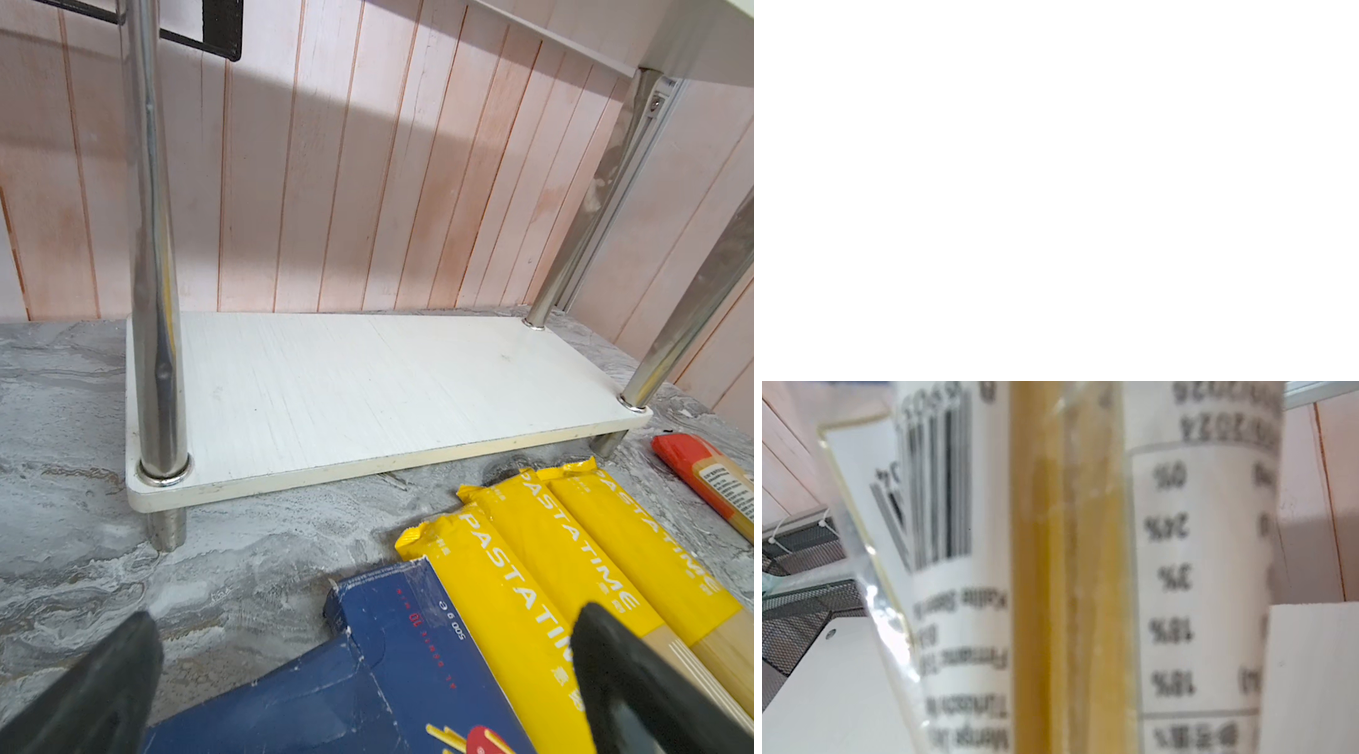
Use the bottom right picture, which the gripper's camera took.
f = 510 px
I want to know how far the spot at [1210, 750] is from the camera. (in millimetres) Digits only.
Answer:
53
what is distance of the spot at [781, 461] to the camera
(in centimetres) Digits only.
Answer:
62.1
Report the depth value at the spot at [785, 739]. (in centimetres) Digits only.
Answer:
38.6
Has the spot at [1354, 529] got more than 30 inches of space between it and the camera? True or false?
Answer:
false
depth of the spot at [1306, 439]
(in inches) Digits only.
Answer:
14.8
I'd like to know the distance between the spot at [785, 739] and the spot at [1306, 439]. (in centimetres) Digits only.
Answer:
44.0
